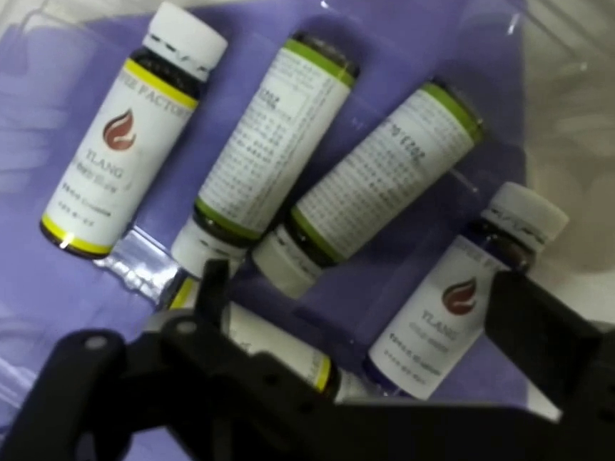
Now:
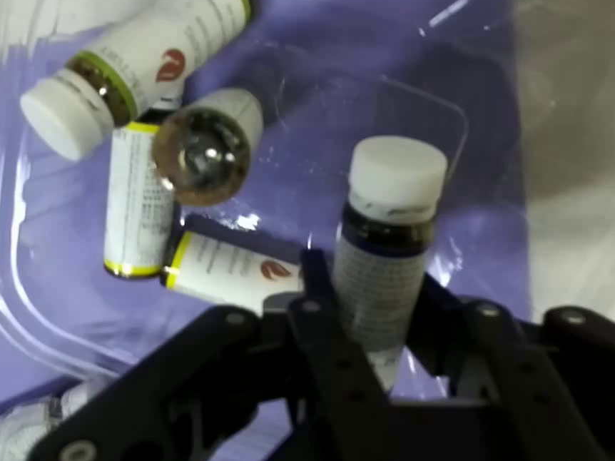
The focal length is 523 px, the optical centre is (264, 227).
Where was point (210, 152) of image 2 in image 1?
moved
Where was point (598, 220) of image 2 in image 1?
[603, 287]
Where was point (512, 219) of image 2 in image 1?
hidden
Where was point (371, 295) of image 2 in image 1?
moved
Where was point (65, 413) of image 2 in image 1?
out of view
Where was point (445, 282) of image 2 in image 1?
hidden
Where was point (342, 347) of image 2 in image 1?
on the gripper
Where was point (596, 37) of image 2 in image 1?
[606, 86]
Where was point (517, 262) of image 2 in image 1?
hidden
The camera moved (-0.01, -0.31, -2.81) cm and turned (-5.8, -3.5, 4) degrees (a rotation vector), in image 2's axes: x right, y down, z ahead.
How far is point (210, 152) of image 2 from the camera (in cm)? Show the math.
Match in image 1: it moved, so can't triangulate
Estimated depth ≈ 15.2 cm
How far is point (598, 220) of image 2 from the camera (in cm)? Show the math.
Match in image 1: (603, 287)
Lens distortion: small
Corrected for the turn = (603, 287) rotated by (5.8, 3.5, -4) degrees = (650, 209)
Parallax in x = 650 - 598 = 52 px
Pixels from centre = 650 - 264 = 386 px
Depth = (focal length × move right - pixels from centre × move ahead) / parallax = (523 × (-0.01) - 386 × (-2.81)) / 52 = (-5.23 - (-1084.66)) / 52 = 1079.43 / 52 = 20.8 cm
